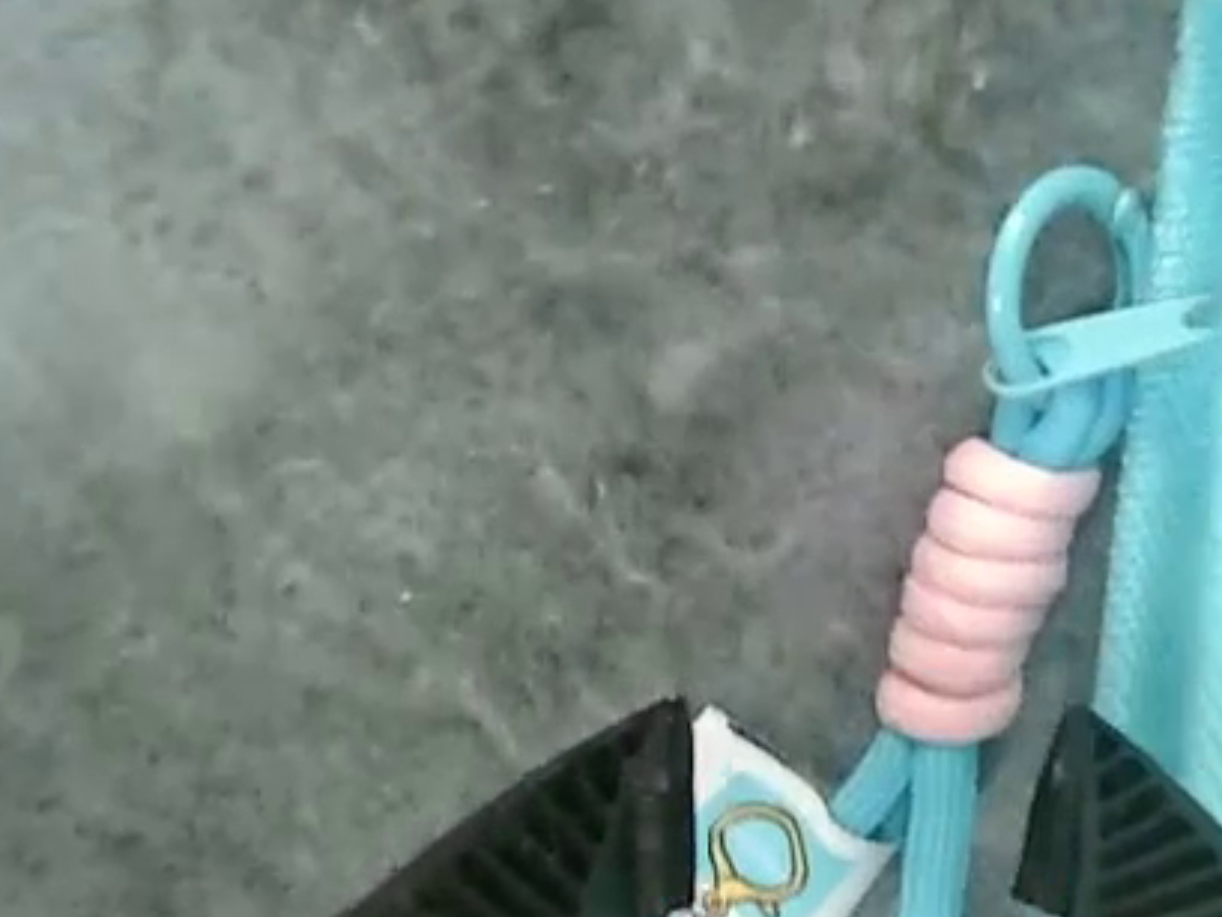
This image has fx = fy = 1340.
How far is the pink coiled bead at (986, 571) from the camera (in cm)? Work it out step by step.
Real span ≈ 3.1 cm
Endpoints: (927, 740), (1025, 464)
Span in pixels = √((1025 - 927)² + (740 - 464)²) = 293 px
Distance from the camera = focal length · real span / span in pixels = 1340 · 3.1 / 293 = 14.2 cm
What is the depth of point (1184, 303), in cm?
12.7
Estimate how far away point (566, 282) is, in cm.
13.5
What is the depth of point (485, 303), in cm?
13.6
